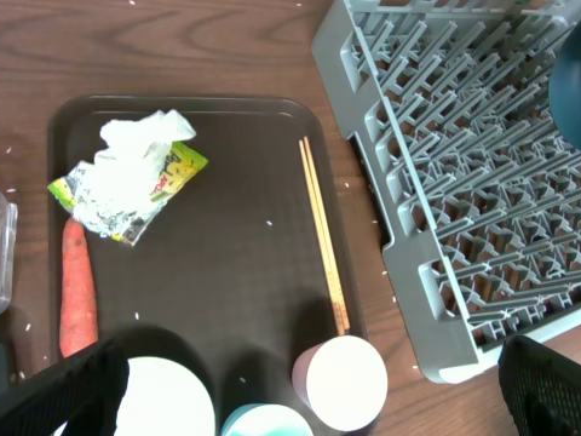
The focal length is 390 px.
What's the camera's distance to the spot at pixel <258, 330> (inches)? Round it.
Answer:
16
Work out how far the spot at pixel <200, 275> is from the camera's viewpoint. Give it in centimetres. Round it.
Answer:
42
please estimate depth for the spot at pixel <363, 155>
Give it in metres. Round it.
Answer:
0.48
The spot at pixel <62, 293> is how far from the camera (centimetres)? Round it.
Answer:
38
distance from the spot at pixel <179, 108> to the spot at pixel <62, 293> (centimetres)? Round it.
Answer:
23
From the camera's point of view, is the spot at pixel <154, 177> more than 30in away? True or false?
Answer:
false
